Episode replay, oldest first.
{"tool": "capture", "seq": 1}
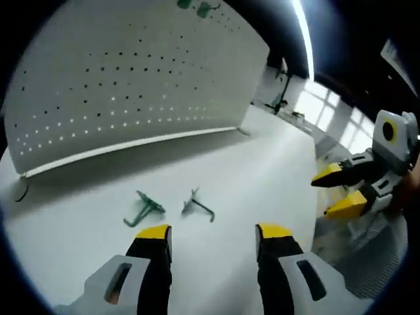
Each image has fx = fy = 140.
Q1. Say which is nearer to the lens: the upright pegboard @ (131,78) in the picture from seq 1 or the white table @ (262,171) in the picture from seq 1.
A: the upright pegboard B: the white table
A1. A

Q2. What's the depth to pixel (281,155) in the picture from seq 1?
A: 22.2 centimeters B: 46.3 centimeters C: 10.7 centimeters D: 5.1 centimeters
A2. B

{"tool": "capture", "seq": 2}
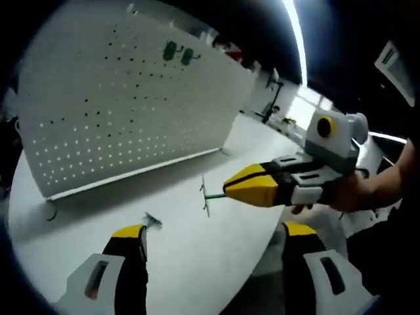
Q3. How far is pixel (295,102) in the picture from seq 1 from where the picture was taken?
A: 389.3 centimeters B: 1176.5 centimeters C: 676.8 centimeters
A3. A

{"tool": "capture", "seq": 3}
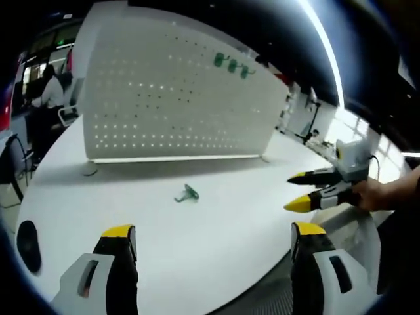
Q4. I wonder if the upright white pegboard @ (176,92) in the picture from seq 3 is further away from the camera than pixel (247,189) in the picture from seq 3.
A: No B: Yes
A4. A

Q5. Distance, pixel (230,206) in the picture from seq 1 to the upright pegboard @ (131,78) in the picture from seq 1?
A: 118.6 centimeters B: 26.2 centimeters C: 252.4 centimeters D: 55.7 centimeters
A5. B

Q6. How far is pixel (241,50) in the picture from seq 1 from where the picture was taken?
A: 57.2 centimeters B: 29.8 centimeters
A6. B

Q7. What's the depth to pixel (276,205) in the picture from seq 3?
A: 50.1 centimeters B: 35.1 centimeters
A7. B

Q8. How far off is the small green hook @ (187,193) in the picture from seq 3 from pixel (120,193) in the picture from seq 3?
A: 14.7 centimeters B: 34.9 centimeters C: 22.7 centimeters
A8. A

